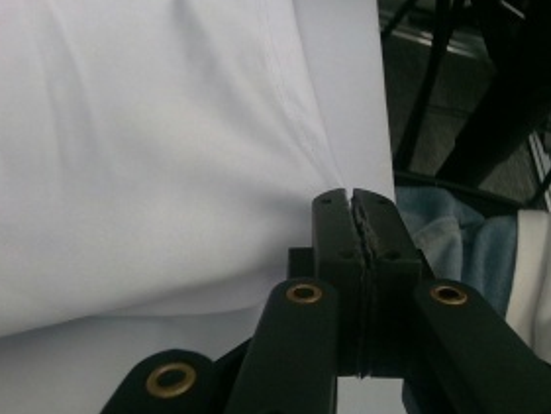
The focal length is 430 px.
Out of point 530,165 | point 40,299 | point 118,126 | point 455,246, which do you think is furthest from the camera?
point 530,165

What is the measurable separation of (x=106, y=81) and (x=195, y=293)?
7.9 cm

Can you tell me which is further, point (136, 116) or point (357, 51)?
point (357, 51)

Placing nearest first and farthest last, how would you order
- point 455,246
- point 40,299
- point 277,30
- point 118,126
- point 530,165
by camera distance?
point 40,299
point 118,126
point 277,30
point 455,246
point 530,165

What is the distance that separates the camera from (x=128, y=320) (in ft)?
0.412

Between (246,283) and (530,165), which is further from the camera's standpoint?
(530,165)

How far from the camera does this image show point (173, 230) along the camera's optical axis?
0.132 m

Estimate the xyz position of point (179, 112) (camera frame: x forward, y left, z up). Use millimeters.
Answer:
(148, 33, 32)

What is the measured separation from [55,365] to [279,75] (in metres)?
0.119

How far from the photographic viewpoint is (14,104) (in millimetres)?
141

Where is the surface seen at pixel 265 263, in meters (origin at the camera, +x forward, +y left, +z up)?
(0.127, 0.003, -0.017)

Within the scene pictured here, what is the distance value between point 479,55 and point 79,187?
1.171 meters

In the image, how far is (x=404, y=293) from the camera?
0.248 ft

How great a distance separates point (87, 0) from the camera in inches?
6.39

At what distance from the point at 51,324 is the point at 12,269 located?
0.059 feet

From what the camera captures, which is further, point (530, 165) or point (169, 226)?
point (530, 165)

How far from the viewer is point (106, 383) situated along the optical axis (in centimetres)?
11.5

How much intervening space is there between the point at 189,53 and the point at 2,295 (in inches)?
3.92

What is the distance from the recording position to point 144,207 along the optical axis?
13.3 cm

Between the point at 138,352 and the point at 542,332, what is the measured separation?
223 mm

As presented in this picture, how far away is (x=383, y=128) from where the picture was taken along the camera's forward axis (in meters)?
0.170

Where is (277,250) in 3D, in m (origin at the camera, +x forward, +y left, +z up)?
(0.129, -0.001, -0.013)

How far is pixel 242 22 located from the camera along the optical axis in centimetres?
16.9
